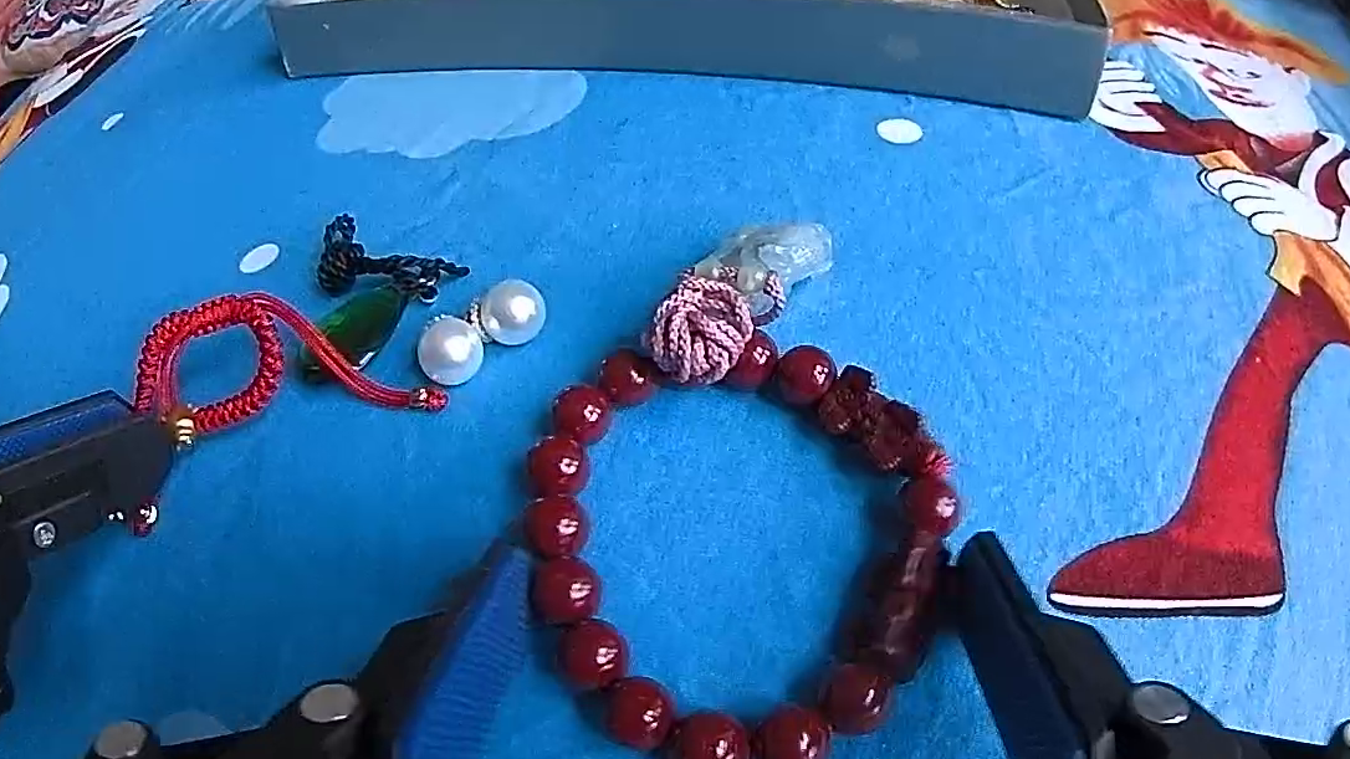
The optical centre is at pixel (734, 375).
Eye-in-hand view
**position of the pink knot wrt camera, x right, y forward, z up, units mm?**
[-7, 132, 6]

